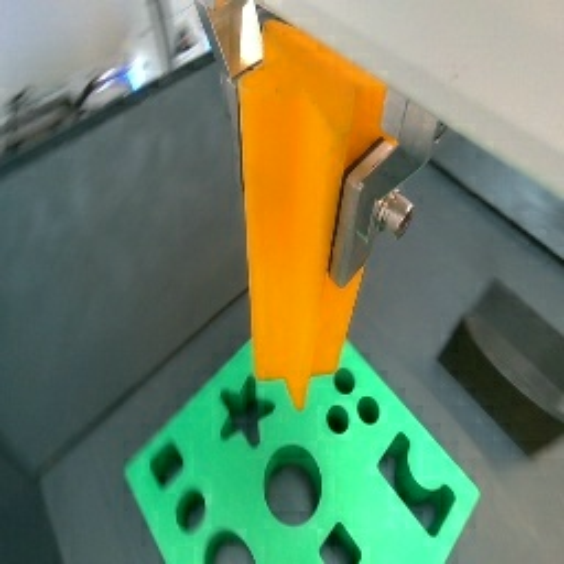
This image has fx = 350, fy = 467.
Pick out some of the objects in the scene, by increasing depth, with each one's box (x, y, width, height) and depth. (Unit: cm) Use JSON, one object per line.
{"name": "green shape sorting board", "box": [126, 344, 352, 220], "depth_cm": 31.3}
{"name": "dark gray block", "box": [0, 64, 247, 407], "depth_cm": 38.4}
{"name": "dark gray block", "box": [441, 282, 123, 172], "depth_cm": 40.9}

